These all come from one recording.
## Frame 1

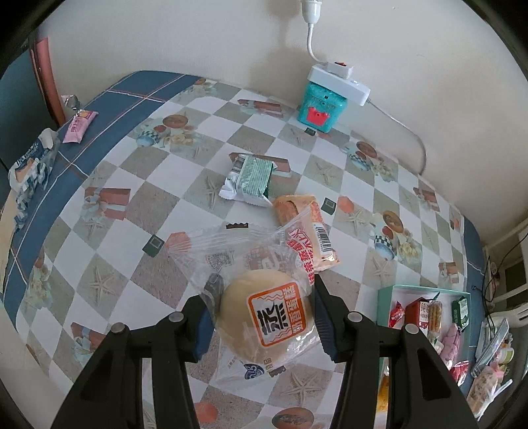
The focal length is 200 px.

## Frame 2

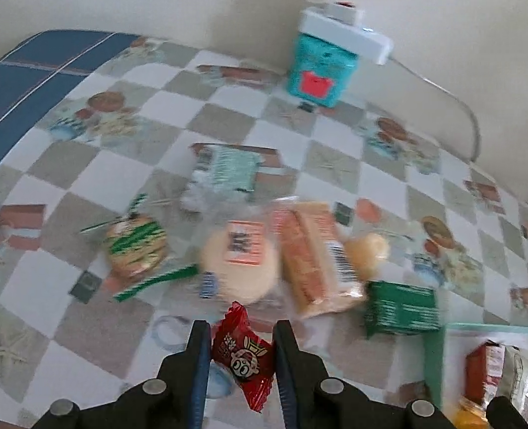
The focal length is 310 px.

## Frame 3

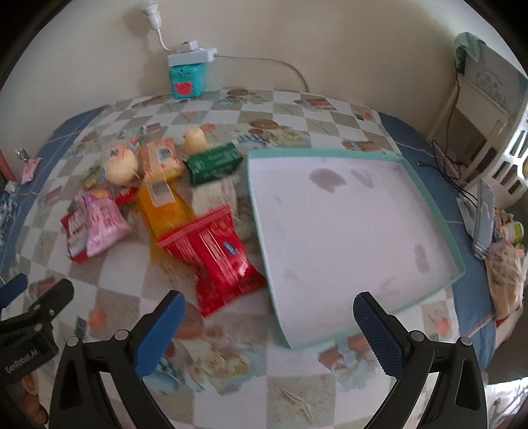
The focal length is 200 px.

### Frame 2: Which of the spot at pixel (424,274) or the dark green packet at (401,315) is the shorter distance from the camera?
The dark green packet at (401,315).

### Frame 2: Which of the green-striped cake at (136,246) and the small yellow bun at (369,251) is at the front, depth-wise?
The green-striped cake.

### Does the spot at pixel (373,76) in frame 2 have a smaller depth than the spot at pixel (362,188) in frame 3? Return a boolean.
False

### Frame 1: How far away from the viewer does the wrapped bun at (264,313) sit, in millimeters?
90 mm.

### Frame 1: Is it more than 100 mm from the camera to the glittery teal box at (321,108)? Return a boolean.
True

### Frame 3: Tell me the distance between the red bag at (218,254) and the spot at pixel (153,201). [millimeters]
90 mm.

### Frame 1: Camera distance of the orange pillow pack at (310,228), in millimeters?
231 mm.

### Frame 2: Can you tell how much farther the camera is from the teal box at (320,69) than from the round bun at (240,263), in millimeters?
159 mm.

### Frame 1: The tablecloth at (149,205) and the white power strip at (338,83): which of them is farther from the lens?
The white power strip.

